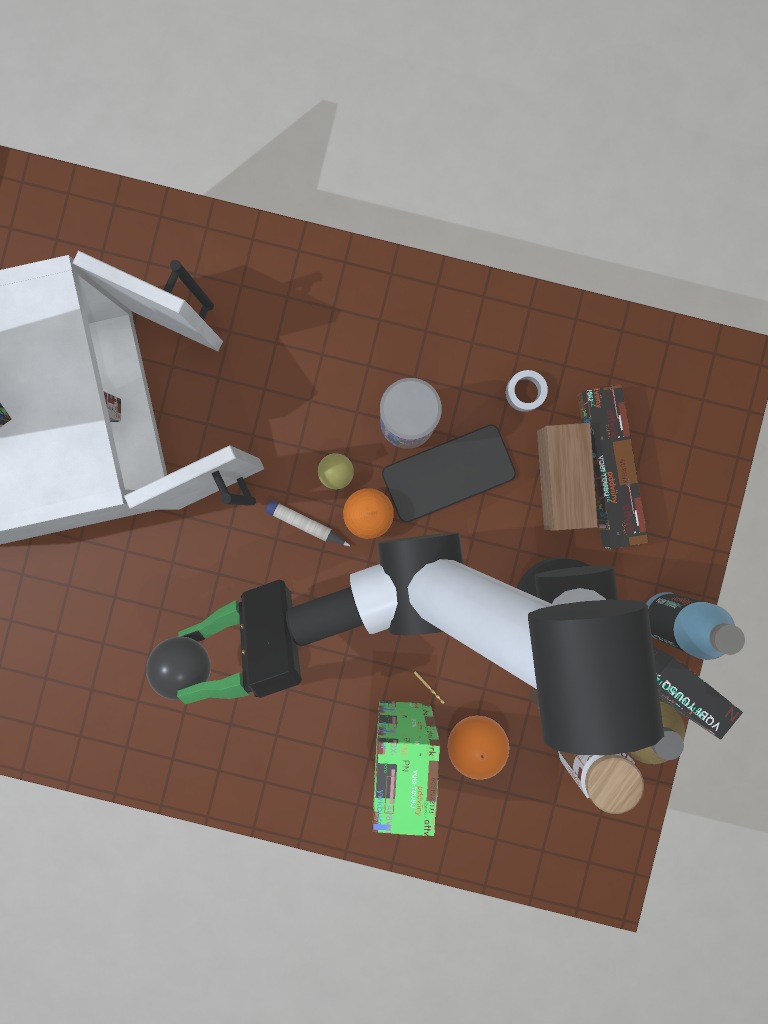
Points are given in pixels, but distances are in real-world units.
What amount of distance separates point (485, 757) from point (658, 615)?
25.7cm

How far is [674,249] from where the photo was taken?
1.538m

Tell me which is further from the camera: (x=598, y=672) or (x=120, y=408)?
(x=120, y=408)

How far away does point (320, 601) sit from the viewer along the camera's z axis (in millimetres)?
790

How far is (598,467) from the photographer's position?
892mm

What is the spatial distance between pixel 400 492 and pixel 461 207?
2.834 ft

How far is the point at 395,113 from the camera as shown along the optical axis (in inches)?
60.57

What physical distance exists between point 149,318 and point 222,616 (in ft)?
1.222

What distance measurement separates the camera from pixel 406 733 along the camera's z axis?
2.615 ft

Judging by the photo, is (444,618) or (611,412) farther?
(611,412)

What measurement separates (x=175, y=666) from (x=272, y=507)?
0.225 meters

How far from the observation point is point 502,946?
1534 millimetres

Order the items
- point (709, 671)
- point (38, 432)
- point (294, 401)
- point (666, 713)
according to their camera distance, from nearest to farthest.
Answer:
point (38, 432)
point (666, 713)
point (294, 401)
point (709, 671)

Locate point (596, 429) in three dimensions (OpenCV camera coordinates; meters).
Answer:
(0.248, -0.096, 0.890)

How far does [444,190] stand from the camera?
5.046 ft

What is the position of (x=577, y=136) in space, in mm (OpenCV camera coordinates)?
(391, -758, 1538)

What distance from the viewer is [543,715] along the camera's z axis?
556mm
